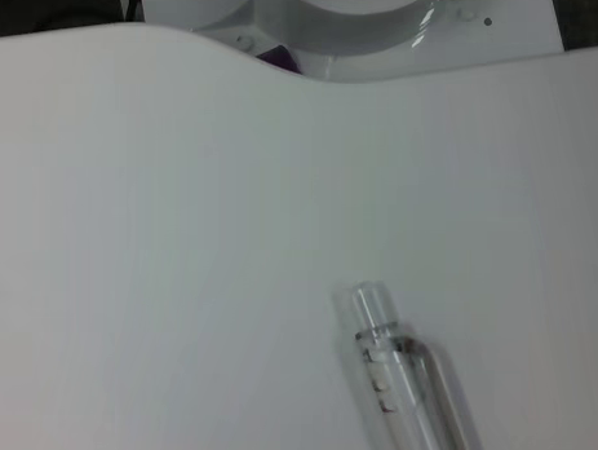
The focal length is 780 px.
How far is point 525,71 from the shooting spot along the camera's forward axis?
212mm

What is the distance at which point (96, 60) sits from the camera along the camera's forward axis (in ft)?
0.672

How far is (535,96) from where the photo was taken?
0.211 meters

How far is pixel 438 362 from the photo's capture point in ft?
0.641

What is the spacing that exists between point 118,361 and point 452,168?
98 mm

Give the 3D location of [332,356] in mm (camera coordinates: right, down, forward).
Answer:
(8, 33, 194)

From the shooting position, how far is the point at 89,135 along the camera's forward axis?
20.1 centimetres

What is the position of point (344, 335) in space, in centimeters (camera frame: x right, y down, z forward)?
(1.1, 2.8, 19.5)

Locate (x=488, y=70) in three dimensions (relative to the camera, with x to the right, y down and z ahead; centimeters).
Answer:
(5.1, -4.1, 21.2)

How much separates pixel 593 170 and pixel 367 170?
0.060 metres

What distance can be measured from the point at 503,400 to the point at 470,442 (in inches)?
0.53

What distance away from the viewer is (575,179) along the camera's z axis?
20.8 cm

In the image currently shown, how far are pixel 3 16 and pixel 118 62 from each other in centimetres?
87.7

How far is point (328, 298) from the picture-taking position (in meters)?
0.197

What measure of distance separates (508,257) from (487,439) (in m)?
0.046

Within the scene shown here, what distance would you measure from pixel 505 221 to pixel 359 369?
0.054m

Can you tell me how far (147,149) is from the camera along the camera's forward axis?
0.660 feet

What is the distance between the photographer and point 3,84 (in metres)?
0.202
